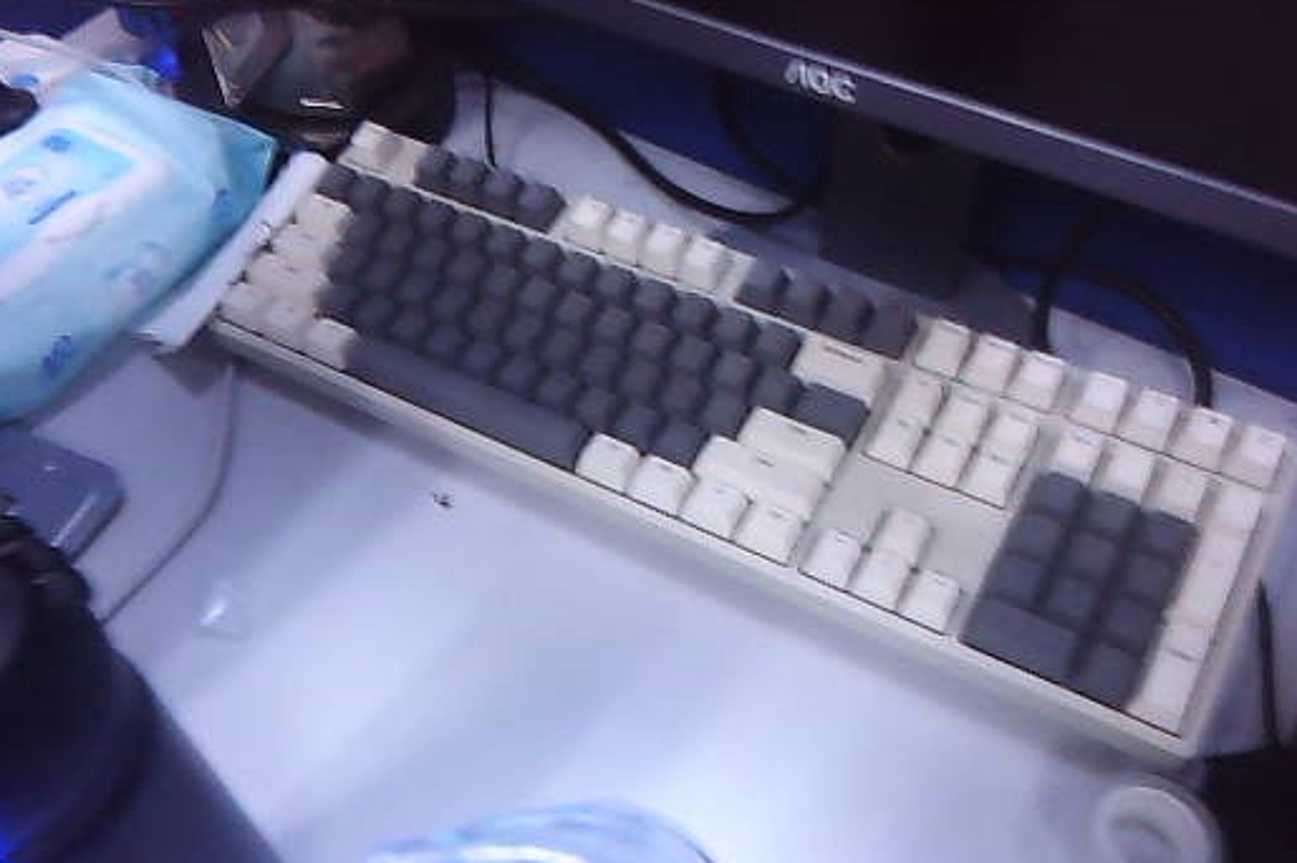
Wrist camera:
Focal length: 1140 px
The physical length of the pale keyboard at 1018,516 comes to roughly 0.44 m.
